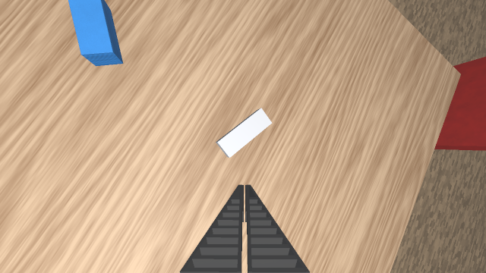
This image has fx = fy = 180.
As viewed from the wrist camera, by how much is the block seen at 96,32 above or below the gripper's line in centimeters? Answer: up: 9.9
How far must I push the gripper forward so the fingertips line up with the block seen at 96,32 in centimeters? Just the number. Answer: 9.9
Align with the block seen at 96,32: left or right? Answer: left
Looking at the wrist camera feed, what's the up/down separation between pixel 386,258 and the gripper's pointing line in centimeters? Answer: down: 21.2
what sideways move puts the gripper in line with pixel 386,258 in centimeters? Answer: right: 22.6
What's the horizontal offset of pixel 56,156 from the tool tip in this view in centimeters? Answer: left: 18.5
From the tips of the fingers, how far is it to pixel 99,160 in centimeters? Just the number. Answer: 16.1
